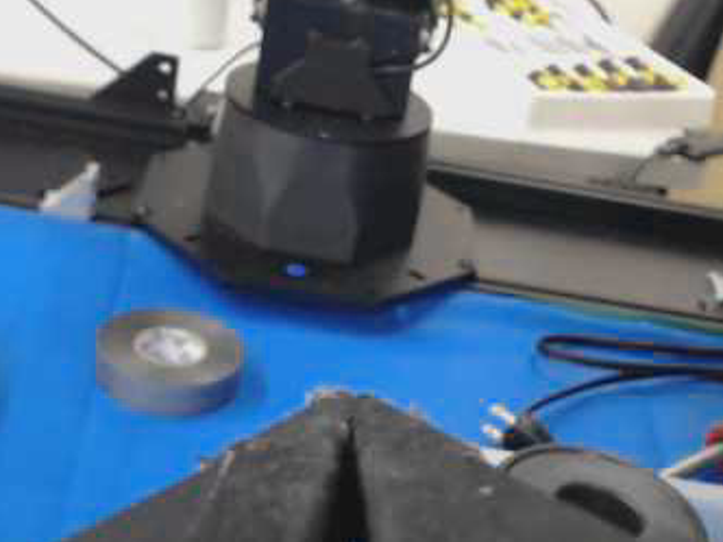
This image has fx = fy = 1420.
I want to know how far point (319, 323) is from the camera. In cm, please. No need to be exact.
Its depth is about 75 cm.
I want to know how far point (1, 347) is from the camera. In cm, please. No need to be exact.
Its depth is about 69 cm.
I want to know how far point (606, 114) is from the camera. In cm, please. No need to be exact.
Its depth is about 114 cm.
I want to know how far point (192, 340) is from the camera. In cm, please. No need to be exact.
Its depth is about 68 cm.
I want to know how far point (186, 390) is from the camera. In cm, please. No need to be exact.
Its depth is about 65 cm.
I want to know how far point (434, 464) is from the camera. In cm, please. No need to be exact.
Its depth is about 12 cm.
